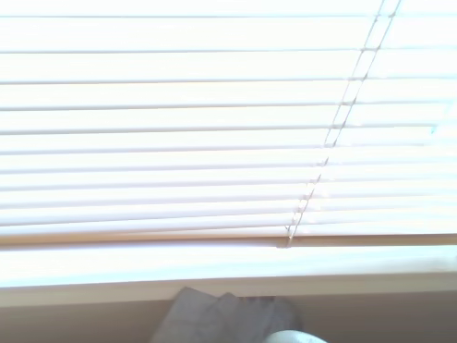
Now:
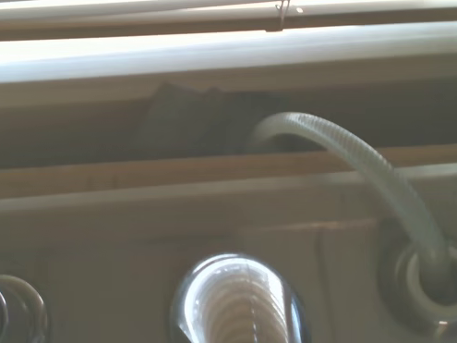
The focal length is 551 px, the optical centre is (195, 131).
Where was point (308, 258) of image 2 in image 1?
out of view
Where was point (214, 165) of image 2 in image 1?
out of view
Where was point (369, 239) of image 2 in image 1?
out of view
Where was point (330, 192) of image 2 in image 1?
out of view
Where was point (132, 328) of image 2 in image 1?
out of view
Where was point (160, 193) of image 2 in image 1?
out of view
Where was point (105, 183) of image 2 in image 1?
out of view
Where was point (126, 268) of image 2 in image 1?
out of view
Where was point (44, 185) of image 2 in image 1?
out of view
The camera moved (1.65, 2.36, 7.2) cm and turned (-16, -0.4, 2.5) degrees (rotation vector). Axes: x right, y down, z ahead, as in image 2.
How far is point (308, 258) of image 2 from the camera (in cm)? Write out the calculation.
In image 1: out of view, so can't triangulate
Depth ≈ 26.9 cm
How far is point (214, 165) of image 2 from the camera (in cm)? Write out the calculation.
In image 1: out of view, so can't triangulate
Depth ≈ 30.6 cm
